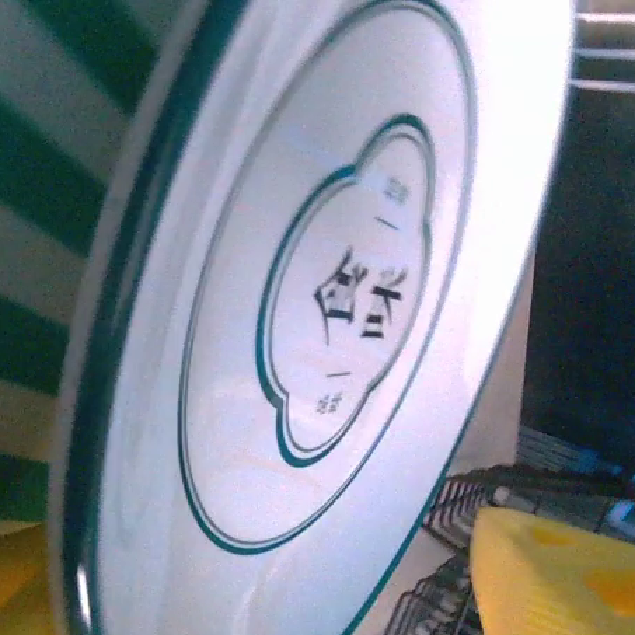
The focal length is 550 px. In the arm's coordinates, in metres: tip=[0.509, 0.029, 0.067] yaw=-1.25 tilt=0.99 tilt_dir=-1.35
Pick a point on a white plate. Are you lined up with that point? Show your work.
White plate: pixel (310, 251)
Spot straight below the gripper: (223, 489)
Error right in the picture ≈ 0.029 m
Error up in the picture ≈ 0.038 m
Picture right, in the arm's axes = (cos(yaw), sin(yaw)) = (cos(-1.25), sin(-1.25)) = (0.315, -0.949)
Picture up, in the arm's axes = (-sin(yaw), cos(yaw)) = (0.949, 0.315)
Move = error right · picture right + error up · picture up = 0.029 · (0.315, -0.949) + 0.038 · (0.949, 0.315) = (0.045, -0.016) m
New position = tip + move = (0.509, 0.029) + (0.045, -0.016) = (0.554, 0.013) m
Length of the move = √(0.045² + (-0.016)²) = 0.048 m
Lined up (within 0.02 m)? 0.048 ≥ 0.02, so no
